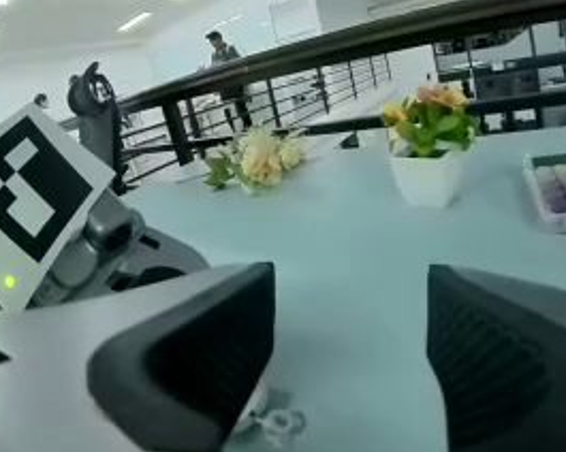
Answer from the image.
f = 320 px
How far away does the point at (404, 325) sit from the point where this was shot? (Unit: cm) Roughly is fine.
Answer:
approximately 24 centimetres
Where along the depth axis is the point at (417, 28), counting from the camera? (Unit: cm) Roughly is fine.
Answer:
approximately 53 centimetres
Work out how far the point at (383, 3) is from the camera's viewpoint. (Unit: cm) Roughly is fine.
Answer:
approximately 506 centimetres
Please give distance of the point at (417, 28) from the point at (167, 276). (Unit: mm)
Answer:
approximately 630 millimetres
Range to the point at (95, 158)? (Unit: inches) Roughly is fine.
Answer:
approximately 7 inches
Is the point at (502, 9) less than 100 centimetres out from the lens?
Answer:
yes
